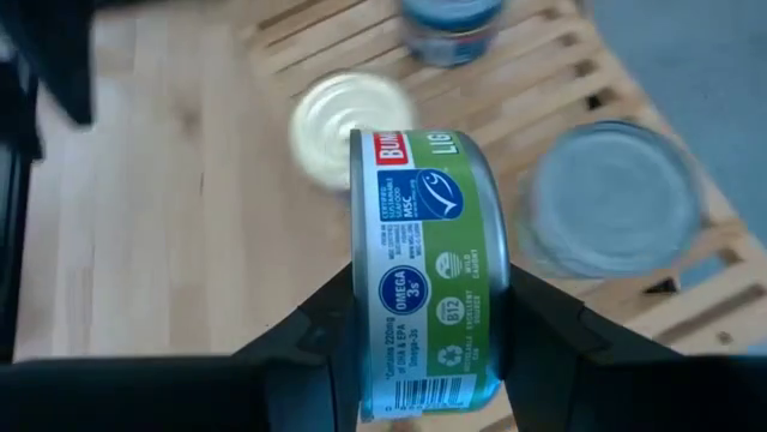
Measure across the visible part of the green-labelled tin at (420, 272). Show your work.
Actual size ≈ 3.3 cm
Endpoints: (354, 275), (507, 269)
Apparent size = √((507 - 354)² + (275 - 269)²) = 153 px
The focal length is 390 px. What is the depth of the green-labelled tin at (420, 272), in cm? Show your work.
Depth = focal length · actual size / apparent size = 390 · 3.3 / 153 = 8.4 cm
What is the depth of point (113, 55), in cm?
54.5
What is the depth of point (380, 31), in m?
0.320
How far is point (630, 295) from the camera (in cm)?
25.4
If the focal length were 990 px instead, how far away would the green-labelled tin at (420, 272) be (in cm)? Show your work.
Depth = focal length · actual size / apparent size = 990 · 3.3 / 153 = 21.4 cm
